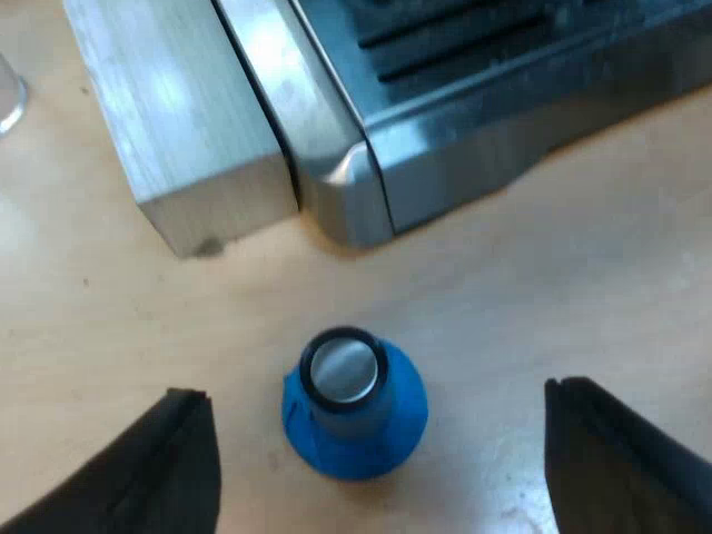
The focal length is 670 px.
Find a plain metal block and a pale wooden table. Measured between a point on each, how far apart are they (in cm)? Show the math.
Plain metal block: at (178, 122), depth ≈ 23.1 cm
Pale wooden table: at (534, 256), depth ≈ 26.5 cm
Gap across the image ≈ 13.7 cm
Depth gap = 26.5 - 23.1 = 3.4 cm
Straight-line distance = sqrt(gap across the image^2 + depth gap^2) = sqrt(13.7^2 + 3.4^2) = 14.1 cm
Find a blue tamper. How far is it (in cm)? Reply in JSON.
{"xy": [354, 406], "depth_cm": 17.7}
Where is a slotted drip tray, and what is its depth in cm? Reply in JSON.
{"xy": [478, 45], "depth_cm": 23.2}
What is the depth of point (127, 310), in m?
0.262
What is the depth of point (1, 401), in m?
0.251
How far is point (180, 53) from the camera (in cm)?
24.2
